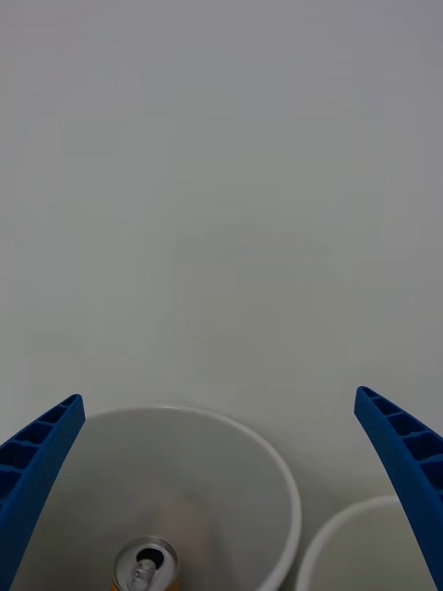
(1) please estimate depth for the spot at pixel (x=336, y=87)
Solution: approx. 299 mm
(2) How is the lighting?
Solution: Dim and fairly flat
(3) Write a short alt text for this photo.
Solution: Two blue gripper fingers reach over two round, pale containers, one holding an opened drink can, on a plain light surface.
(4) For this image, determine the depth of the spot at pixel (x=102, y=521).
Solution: approx. 302 mm
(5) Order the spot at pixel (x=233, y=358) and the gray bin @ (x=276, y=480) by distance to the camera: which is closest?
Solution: the gray bin @ (x=276, y=480)
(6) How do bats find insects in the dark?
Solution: Many bats make high-pitched calls and listen for the echoes.
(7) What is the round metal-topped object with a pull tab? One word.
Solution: Can
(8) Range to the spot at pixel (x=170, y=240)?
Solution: approx. 337 mm
